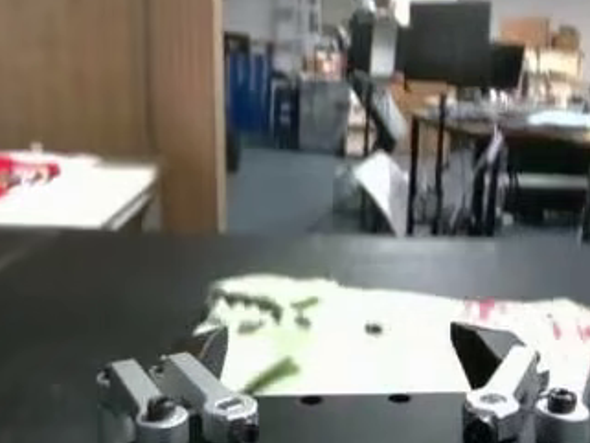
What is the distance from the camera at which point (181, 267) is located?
0.613 m

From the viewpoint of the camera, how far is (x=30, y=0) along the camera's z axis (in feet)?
4.632

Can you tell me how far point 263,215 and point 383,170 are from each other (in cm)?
90.0

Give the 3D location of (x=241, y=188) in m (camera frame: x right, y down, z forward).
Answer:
(-0.420, -0.267, 4.841)

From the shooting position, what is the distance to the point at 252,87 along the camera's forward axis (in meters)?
7.708

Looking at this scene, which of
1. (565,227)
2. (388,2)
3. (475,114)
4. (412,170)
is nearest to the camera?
(475,114)

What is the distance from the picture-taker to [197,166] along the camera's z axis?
4.043 ft

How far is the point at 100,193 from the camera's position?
3.198ft

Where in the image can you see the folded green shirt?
(374, 361)

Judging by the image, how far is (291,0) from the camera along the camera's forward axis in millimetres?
7615

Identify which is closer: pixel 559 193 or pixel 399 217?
pixel 399 217

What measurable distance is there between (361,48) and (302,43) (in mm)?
4782

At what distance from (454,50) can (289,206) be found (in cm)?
216.5

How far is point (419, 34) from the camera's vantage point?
2.354 m

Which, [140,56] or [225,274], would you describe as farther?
[140,56]

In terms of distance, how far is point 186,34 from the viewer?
47.98 inches

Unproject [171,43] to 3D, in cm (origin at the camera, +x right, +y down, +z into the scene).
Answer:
(-27.1, -39.4, 132.9)

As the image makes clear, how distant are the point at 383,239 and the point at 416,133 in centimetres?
271.7
